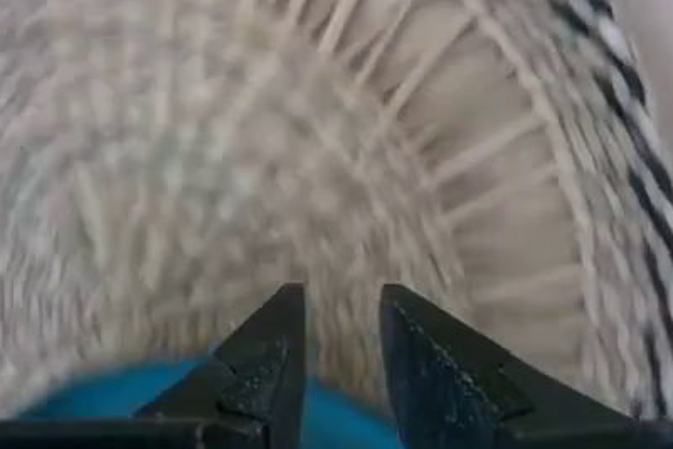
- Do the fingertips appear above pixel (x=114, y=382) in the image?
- yes
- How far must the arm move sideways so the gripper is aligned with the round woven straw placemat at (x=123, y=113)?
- left by 6.5 cm
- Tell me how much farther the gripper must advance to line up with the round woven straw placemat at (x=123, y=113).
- 7.6 cm
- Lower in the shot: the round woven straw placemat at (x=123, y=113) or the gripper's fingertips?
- the gripper's fingertips
